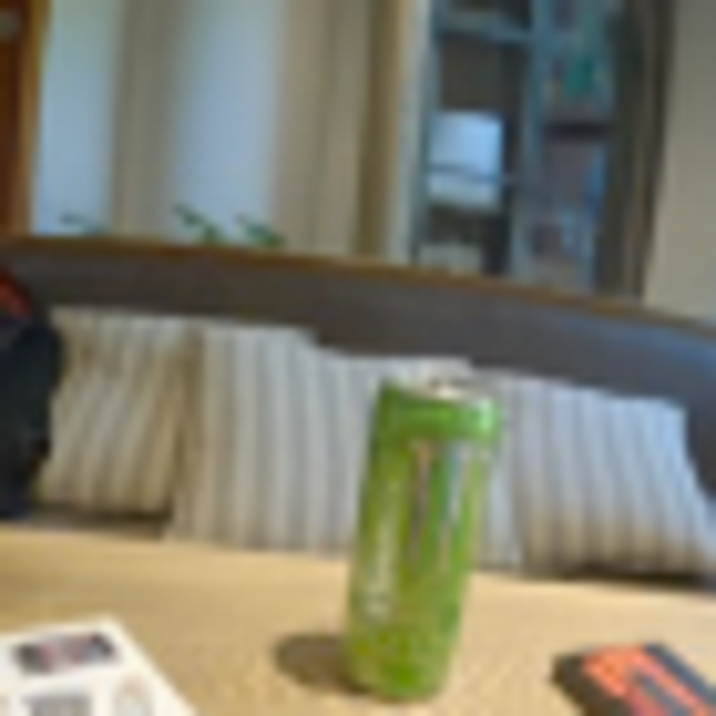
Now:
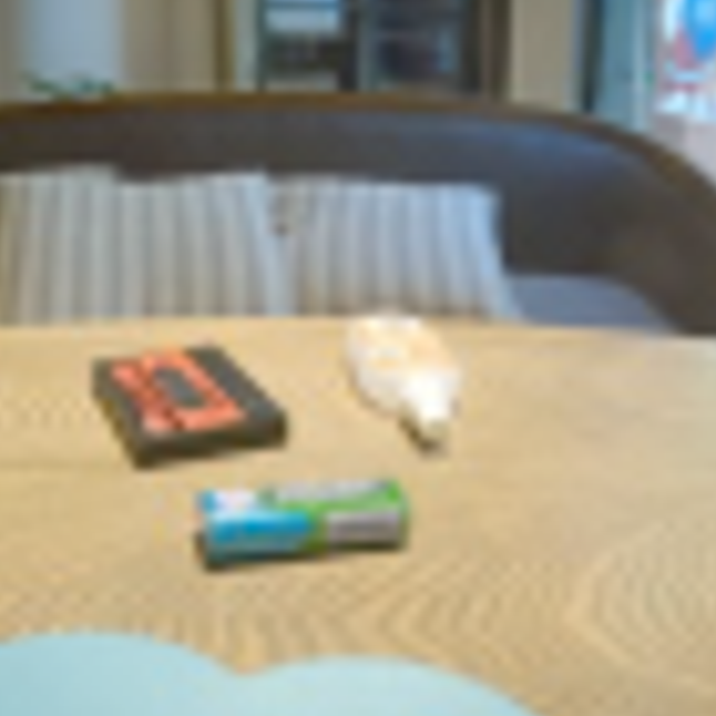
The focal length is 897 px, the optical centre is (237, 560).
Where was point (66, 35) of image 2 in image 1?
[215, 168]
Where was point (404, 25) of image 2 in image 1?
[548, 205]
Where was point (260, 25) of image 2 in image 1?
[420, 189]
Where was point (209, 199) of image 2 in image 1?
[422, 387]
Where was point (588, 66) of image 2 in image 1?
out of view
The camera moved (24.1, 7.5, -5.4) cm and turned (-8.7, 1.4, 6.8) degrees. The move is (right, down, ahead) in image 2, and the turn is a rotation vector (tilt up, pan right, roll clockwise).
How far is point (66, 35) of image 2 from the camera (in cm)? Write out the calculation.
Same point in image 1: (215, 168)
Lens distortion: too large to triangulate
Depth ~ 241.1 cm
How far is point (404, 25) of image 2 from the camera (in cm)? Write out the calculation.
Same point in image 1: (548, 205)
Lens distortion: too large to triangulate
Depth ~ 227.4 cm
